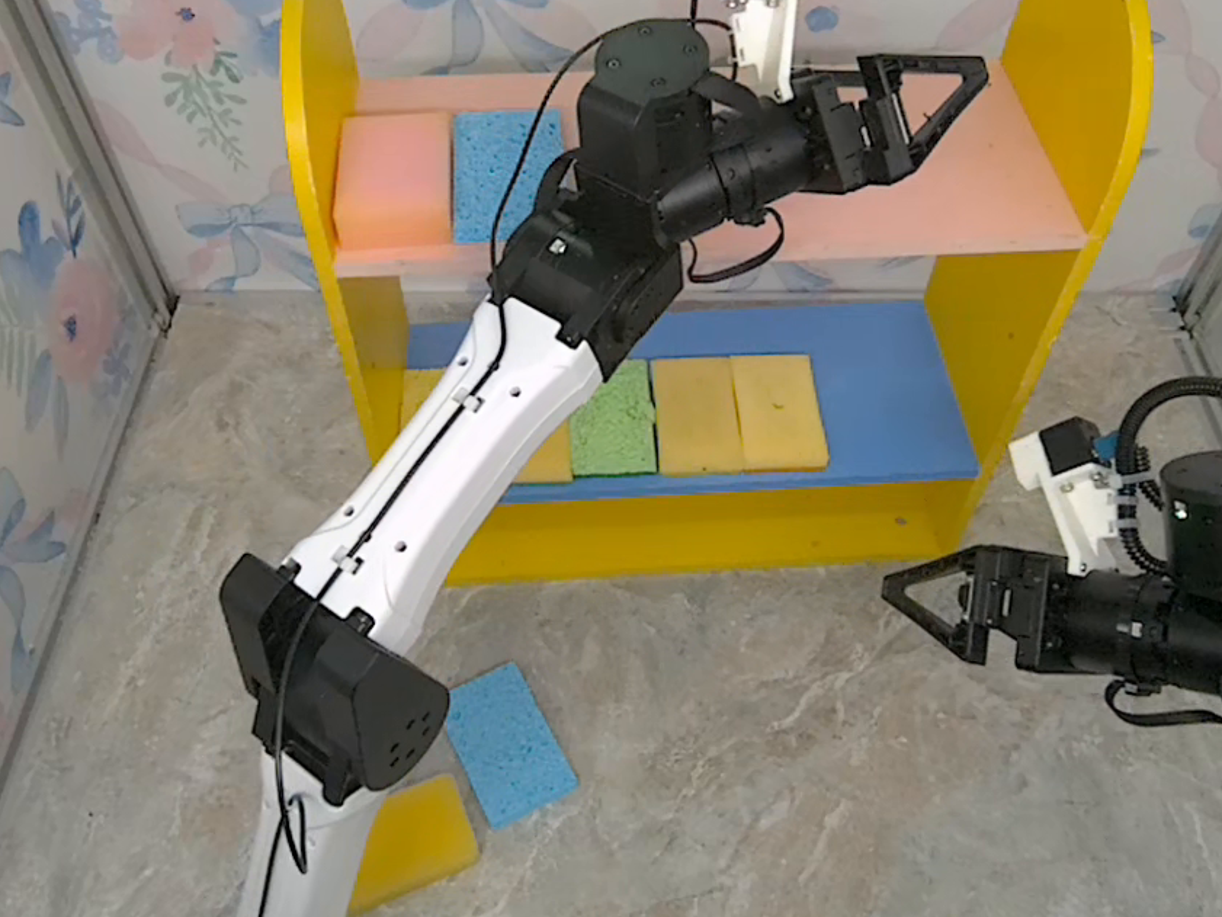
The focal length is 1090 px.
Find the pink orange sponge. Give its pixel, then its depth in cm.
(398, 167), 70.5 cm
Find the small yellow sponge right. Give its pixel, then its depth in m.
(779, 417), 0.922 m
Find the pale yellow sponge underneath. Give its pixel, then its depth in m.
(699, 425), 0.917 m
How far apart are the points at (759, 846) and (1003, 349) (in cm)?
43.0
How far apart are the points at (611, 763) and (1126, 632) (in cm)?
45.8
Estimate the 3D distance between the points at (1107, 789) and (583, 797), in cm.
42.8
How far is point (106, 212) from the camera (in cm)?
112.4
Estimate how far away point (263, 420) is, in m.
1.125
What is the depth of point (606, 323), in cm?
55.1
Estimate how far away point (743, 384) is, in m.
0.943
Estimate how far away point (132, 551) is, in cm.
103.9
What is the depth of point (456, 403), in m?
0.536
